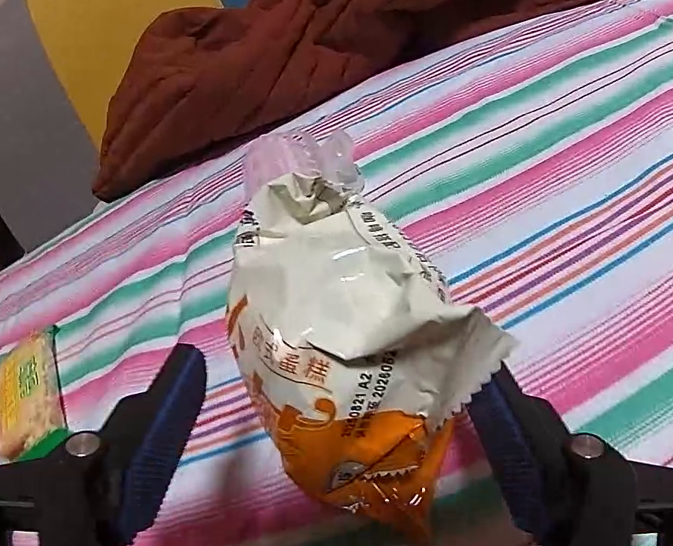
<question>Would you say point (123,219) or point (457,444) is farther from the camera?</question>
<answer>Point (123,219)</answer>
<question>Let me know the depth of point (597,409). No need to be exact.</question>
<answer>12cm</answer>
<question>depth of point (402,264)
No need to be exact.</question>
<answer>11cm</answer>
